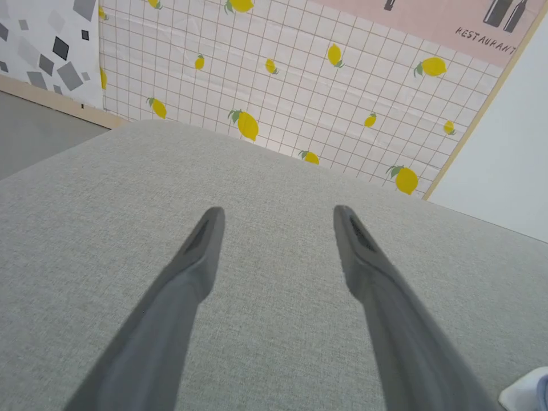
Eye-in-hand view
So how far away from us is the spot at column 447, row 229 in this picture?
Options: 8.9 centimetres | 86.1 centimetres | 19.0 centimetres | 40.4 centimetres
40.4 centimetres

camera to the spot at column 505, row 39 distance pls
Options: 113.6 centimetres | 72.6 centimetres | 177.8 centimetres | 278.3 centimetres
72.6 centimetres

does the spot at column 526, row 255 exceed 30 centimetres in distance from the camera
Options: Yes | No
Yes

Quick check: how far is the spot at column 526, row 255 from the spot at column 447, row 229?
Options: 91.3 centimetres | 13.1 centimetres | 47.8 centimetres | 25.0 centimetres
13.1 centimetres

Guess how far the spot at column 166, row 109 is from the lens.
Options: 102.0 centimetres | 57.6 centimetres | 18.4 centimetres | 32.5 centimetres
102.0 centimetres

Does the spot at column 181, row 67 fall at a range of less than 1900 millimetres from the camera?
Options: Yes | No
Yes

